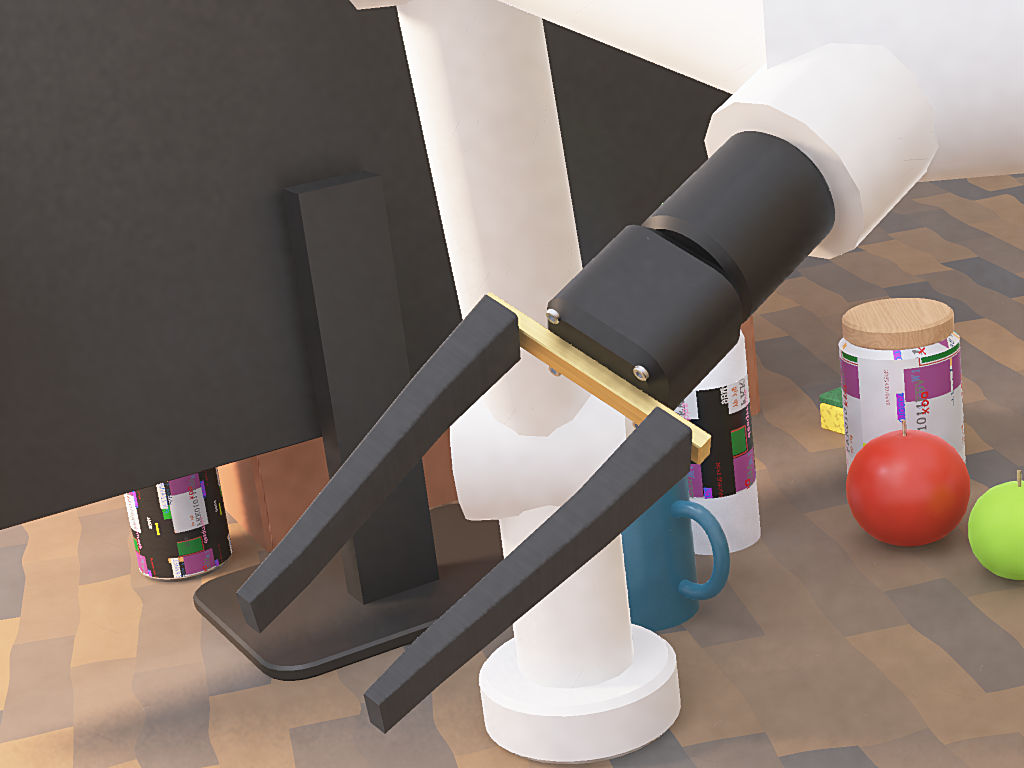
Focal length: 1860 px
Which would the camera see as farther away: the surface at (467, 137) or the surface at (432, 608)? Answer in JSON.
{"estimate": "surface at (432, 608)"}

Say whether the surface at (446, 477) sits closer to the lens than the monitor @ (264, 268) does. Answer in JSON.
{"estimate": false}

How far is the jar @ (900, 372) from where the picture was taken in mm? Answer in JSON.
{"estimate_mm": 1236}

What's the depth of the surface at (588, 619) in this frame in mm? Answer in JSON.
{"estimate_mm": 986}

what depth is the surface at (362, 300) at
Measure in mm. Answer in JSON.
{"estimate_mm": 1143}

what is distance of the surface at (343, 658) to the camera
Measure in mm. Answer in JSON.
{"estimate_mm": 1129}

